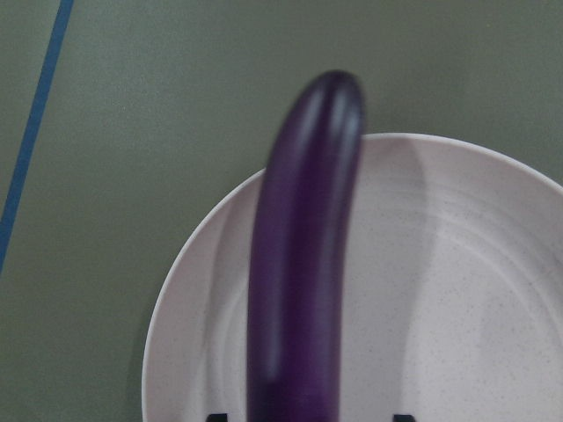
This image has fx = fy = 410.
Ranking the spot at [246, 89] and the spot at [508, 178] by distance from the camera, which comes out farther?
Options: the spot at [246, 89] | the spot at [508, 178]
the spot at [246, 89]
How far from the spot at [403, 284] is the spot at [16, 386]?
Options: 11 centimeters | 48 centimeters | 23 centimeters | 5 centimeters
23 centimeters
What is the distance between the spot at [11, 61] and the spot at [35, 186], measured point to point?
Options: 9 centimeters | 6 centimeters
9 centimeters
Could you work out the distance between the spot at [73, 73] and the spot at [246, 89]?
Options: 12 centimeters | 6 centimeters
12 centimeters
I want to know how far the spot at [35, 186] is from the camera.
Options: 26 centimeters | 18 centimeters
26 centimeters
Estimate the distance between the camera and the spot at [73, 73].
Options: 102 centimeters | 27 centimeters | 199 centimeters | 52 centimeters
27 centimeters
